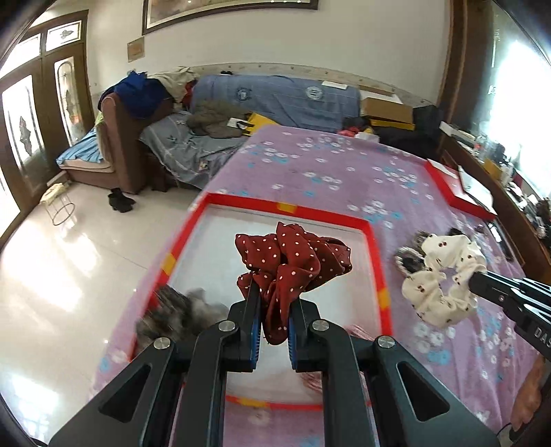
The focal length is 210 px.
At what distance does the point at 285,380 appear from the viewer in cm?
17.0

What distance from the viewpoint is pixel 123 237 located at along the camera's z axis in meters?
1.26

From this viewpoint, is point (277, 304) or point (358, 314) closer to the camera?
point (277, 304)

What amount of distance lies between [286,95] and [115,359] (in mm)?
1755

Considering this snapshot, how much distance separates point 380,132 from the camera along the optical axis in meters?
1.12

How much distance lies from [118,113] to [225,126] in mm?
849

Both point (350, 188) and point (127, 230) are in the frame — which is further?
point (127, 230)

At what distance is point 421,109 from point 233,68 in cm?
168.1

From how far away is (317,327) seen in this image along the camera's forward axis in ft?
0.25

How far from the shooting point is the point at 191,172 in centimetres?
132.3

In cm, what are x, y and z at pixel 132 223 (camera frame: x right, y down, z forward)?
(-107.8, -5.0, 135.6)

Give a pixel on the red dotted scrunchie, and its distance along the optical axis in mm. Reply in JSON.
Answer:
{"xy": [293, 261], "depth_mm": 109}

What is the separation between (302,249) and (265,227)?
200mm

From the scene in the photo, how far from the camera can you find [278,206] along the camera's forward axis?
0.32 m

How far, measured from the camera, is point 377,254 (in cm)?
26.9

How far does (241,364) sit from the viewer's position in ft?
0.21

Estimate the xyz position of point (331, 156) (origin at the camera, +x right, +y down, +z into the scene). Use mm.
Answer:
(156, -200, 537)

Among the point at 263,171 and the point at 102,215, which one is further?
the point at 102,215
